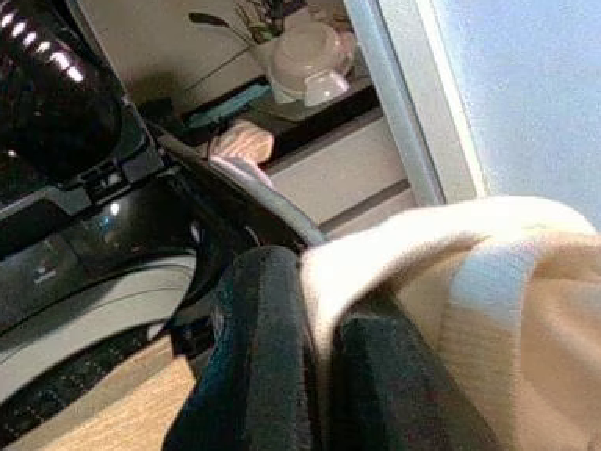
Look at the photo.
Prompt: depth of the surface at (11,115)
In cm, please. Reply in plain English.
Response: I'd estimate 63.2 cm.

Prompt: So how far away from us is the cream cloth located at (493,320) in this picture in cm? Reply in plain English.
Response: It's 8.3 cm away.

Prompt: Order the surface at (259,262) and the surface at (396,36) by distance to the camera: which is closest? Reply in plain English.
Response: The surface at (259,262), it seems.

